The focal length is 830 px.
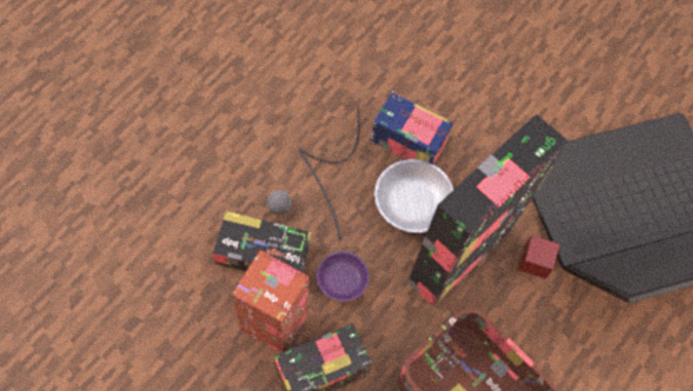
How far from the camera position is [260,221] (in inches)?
51.24

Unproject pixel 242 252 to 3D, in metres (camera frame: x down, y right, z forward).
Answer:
(0.088, -0.163, 1.278)

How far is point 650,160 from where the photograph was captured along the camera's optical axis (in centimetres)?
143.0

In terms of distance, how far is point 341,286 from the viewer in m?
1.313

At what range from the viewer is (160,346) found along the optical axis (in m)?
1.260

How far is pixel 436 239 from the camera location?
1124 millimetres

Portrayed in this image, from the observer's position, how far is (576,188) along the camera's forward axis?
1399 mm

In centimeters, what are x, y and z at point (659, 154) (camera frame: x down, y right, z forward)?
(-7.0, 53.5, 143.7)

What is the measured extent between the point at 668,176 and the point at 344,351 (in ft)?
2.120

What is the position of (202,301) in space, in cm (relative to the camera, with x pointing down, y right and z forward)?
(16.8, -22.8, 129.3)

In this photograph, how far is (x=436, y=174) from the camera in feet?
4.547

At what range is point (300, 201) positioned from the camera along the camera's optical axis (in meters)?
1.376

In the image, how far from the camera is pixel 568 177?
1.408 metres
